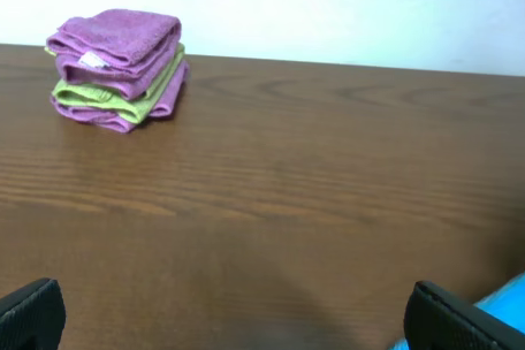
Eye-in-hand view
In the image from the wrist camera, what shift lines the gripper up on the magenta cloth at pixel (130, 36)? (Unit: mm) Roughly is fine. Use a full sentence.
For a straight-on approach to the magenta cloth at pixel (130, 36), shift the end effector 109 millimetres to the left and 23 millimetres up.

How big is the gap between the gripper tips and the white label at pixel (89, 59)? (Unit: mm) Roughly is fine. Use a full sentence.
The distance from the fingertips to the white label at pixel (89, 59) is 325 millimetres.

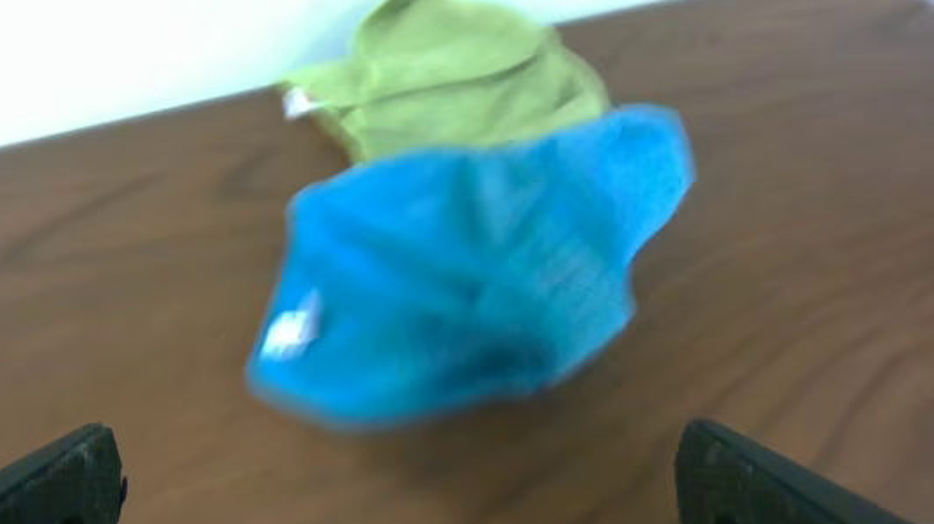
How big is the gap between the gripper tips and the blue cloth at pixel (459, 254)? (Unit: mm) Roughly is fine. Use a full sentence.
The distance from the fingertips to the blue cloth is 182 millimetres.

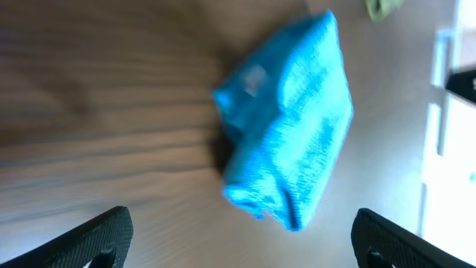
How big is the gap between the gripper tips and the blue cloth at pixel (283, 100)? (Unit: mm) Roughly is fine. Use a full sentence.
The distance from the fingertips to the blue cloth is 95 millimetres.

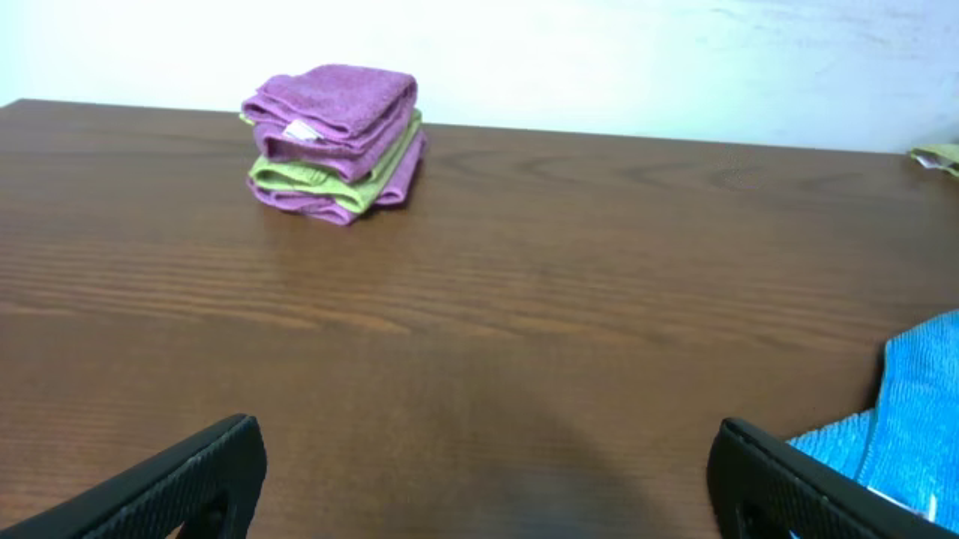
How big is the gap between the gripper tips and the white label at pixel (297, 129)? (Unit: mm) Roughly is fine. Use a full sentence.
The distance from the fingertips to the white label at pixel (297, 129) is 326 millimetres.

